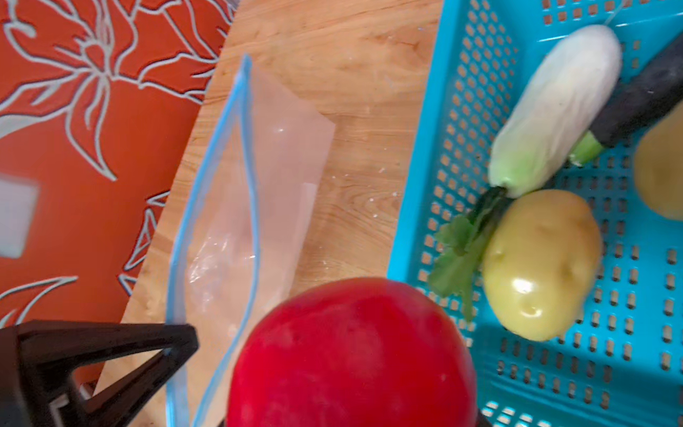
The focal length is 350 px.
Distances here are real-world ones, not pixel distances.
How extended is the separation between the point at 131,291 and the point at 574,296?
70.4 centimetres

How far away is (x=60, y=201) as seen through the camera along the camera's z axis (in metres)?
0.57

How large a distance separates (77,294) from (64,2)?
1.390ft

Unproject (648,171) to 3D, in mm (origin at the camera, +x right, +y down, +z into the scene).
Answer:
(187, -24, 209)

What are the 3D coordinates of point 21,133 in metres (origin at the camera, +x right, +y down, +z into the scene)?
(-0.459, -0.107, 0.529)

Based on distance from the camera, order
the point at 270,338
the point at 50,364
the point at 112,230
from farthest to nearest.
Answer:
1. the point at 112,230
2. the point at 50,364
3. the point at 270,338

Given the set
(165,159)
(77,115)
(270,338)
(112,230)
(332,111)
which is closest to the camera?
(270,338)

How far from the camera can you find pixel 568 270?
20.8cm

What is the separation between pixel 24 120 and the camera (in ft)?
1.74

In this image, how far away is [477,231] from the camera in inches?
9.15

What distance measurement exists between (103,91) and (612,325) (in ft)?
2.37

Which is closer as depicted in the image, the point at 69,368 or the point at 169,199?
the point at 69,368

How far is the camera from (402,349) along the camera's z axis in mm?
73

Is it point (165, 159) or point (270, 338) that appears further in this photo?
point (165, 159)

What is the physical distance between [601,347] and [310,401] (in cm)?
24.1

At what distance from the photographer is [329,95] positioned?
0.46m

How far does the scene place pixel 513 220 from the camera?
0.23 metres

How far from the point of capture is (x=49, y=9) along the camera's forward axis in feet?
1.75

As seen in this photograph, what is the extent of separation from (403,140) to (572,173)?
0.527ft

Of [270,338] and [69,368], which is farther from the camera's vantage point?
[69,368]

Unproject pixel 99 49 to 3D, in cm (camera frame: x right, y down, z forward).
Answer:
(-38.5, -24.5, 58.6)

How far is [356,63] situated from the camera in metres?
0.45

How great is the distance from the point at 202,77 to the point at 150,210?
262 mm
